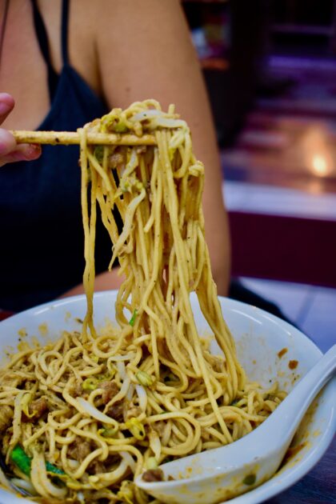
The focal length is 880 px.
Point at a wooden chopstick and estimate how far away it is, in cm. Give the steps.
Pixel: (76, 138)
Opposite edges: (10, 132), (154, 140)
Apparent size = √((154 - 10)² + (140 - 132)²) = 144 px
Real size ≈ 9.0 cm
Distance from the camera = focal length × real size / apparent size = 880 × 9.0 / 144 = 55.0 cm
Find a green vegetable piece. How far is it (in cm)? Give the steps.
Pixel: (26, 462)
Opposite edges: (10, 454), (64, 474)
Apparent size = √((64 - 10)² + (474 - 454)²) = 58 px
Real size ≈ 3.6 cm
Distance from the camera = focal length × real size / apparent size = 880 × 3.6 / 58 = 54.6 cm
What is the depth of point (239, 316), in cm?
65.4
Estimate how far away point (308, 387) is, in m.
0.549
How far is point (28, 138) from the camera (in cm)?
54.3
